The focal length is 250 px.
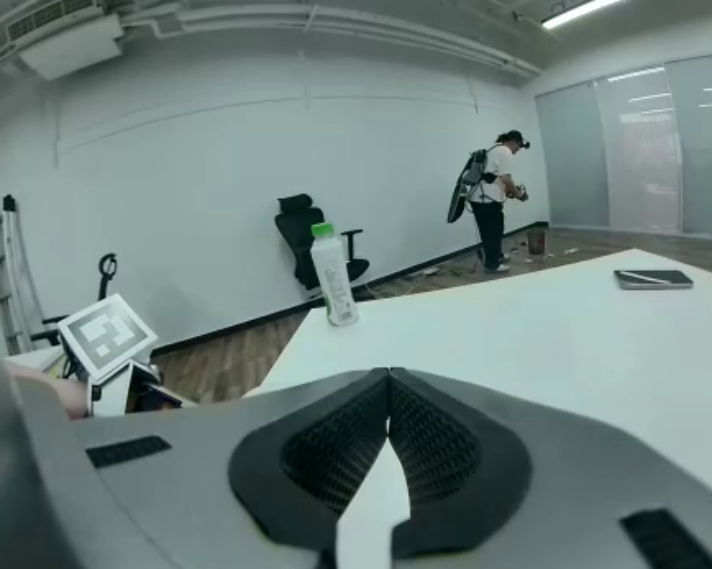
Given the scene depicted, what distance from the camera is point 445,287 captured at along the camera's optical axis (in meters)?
2.38

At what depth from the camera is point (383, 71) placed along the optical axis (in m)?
2.16

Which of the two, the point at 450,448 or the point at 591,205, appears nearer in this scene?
the point at 450,448

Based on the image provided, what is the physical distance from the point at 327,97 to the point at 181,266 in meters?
2.14

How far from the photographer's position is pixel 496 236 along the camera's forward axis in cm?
228.8

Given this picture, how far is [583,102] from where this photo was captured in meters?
2.11

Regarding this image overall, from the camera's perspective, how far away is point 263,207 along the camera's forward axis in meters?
2.20

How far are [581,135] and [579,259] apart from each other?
2.21 m

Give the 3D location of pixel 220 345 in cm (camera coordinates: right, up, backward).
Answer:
(-125.5, -58.2, -222.2)

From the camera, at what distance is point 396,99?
2.30 m

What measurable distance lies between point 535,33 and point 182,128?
508.8 cm

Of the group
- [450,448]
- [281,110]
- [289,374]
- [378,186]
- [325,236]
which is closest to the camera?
[450,448]

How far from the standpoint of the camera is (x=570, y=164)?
2.75 m

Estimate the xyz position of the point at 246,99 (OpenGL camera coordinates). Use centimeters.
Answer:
(-107.6, 166.0, -185.4)

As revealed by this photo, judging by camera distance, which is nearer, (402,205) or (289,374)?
(289,374)

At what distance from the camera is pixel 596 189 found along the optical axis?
2.52 meters

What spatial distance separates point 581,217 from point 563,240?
829 mm

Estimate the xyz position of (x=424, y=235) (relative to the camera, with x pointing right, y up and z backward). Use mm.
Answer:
(820, 587, -2870)

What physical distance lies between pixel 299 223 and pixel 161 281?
1400 millimetres

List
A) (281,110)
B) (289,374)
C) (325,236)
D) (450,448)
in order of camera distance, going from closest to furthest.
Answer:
(450,448) → (289,374) → (325,236) → (281,110)

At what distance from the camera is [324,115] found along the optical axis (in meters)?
2.12

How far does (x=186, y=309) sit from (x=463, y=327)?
8.317 feet

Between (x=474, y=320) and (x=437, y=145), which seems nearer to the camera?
(x=474, y=320)
